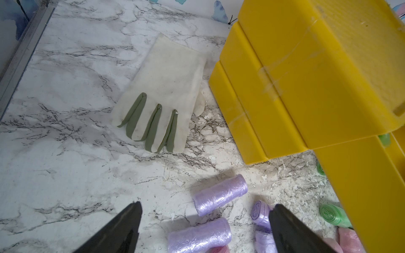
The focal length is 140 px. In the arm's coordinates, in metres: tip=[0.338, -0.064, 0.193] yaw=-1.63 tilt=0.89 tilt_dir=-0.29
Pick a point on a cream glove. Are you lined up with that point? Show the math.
Cream glove: pixel (167, 87)
Going straight down, the gripper lands at: (177, 197)
Error right in the picture ≈ -0.038 m
Error up in the picture ≈ 0.206 m
Picture right, in the arm's axes = (cos(yaw), sin(yaw)) = (cos(-1.63), sin(-1.63)) = (-0.059, -0.998)
Picture up, in the arm's axes = (-sin(yaw), cos(yaw)) = (0.998, -0.059)
Move = error right × picture right + error up × picture up = -0.038 × (-0.059, -0.998) + 0.206 × (0.998, -0.059) = (0.208, 0.026) m
New position = tip + move = (0.338, -0.064) + (0.208, 0.026) = (0.546, -0.038) m
Distance to move = √(0.208² + 0.026²) = 0.210 m
Lined up (within 0.02 m)? 0.210 ≥ 0.02, so no
